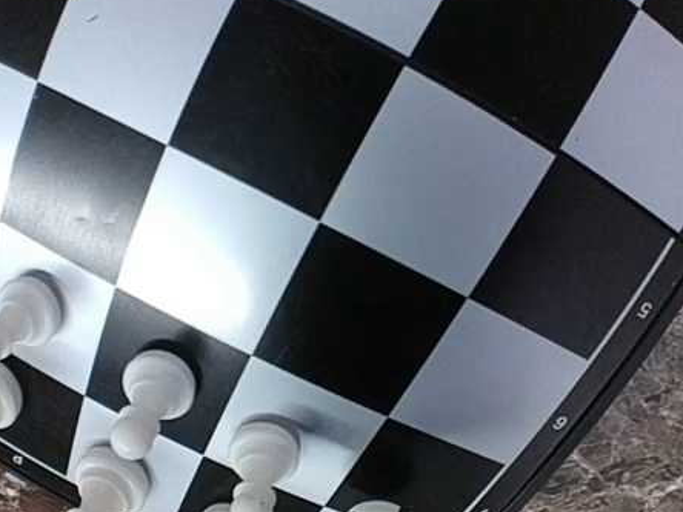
Question: distance camera the spot at (453, 437)
1: 52mm
2: 75mm
3: 158mm
4: 109mm
Answer: 4

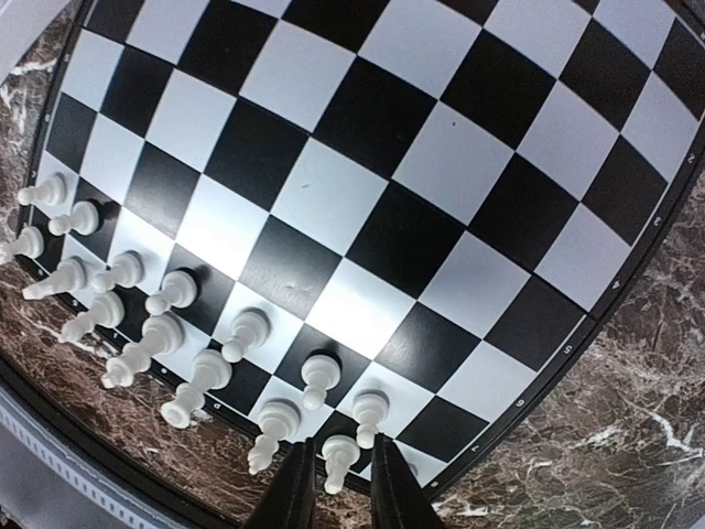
Question: distance camera the spot at (606, 366)
1: 87mm
2: 151mm
3: 263mm
4: 50mm
Answer: 2

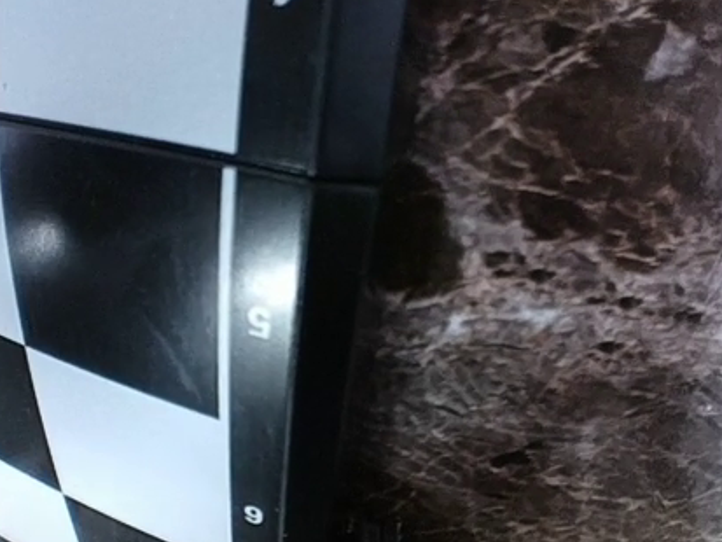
Question: distance camera the spot at (492, 387)
1: 52mm
2: 25mm
3: 77mm
4: 36mm
Answer: 3

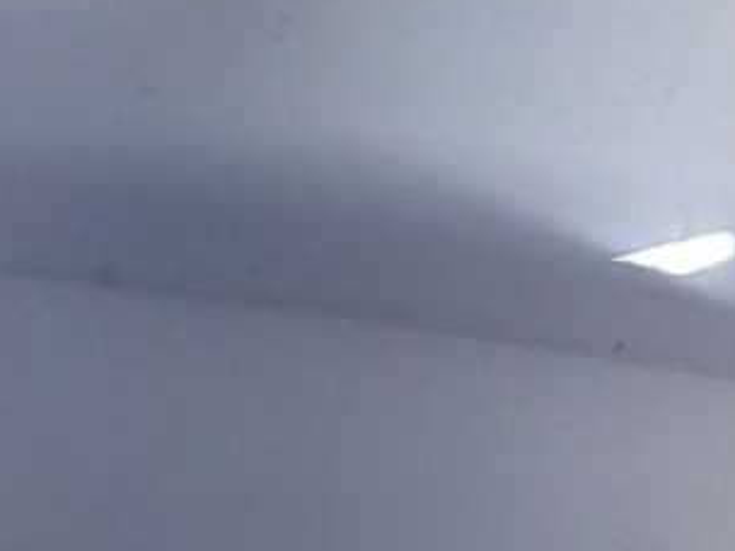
Question: distance camera the spot at (42, 228)
1: 35mm
2: 62mm
Answer: 2

